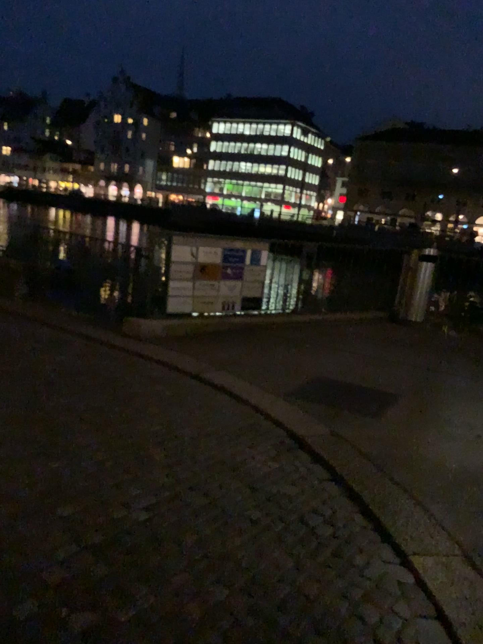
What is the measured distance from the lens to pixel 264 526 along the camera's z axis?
256cm

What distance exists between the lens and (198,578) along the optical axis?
6.90ft

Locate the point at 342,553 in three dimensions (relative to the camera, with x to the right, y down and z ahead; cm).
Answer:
(45, 106, 240)

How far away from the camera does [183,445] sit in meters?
3.39

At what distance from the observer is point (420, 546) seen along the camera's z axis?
2.52 meters

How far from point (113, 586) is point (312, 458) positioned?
67.6 inches

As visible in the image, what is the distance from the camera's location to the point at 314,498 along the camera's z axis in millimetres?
2908

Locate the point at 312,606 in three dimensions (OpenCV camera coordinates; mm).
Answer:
(268, 1093, 2023)

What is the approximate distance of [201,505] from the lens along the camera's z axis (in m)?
2.67

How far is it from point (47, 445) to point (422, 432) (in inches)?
102

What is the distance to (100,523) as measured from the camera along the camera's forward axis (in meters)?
2.39

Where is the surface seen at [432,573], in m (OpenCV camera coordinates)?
(0.83, 1.11, 2.32)

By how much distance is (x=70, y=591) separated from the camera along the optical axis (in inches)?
76.6

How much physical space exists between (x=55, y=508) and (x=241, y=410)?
77.5 inches

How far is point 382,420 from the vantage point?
164 inches
